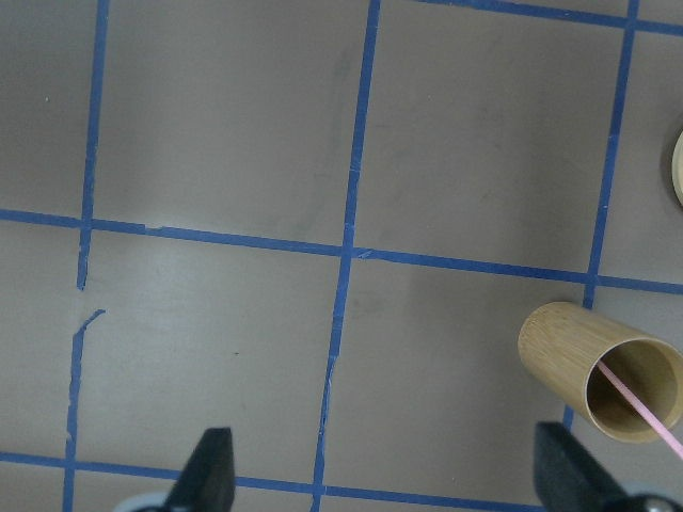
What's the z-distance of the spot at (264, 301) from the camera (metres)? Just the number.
0.476
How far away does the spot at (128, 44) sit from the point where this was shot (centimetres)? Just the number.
45.1
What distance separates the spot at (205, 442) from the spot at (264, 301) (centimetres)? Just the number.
34.4
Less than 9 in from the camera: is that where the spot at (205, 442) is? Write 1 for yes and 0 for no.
1
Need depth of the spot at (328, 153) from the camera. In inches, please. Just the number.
18.2
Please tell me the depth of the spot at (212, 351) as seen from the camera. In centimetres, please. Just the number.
48.0
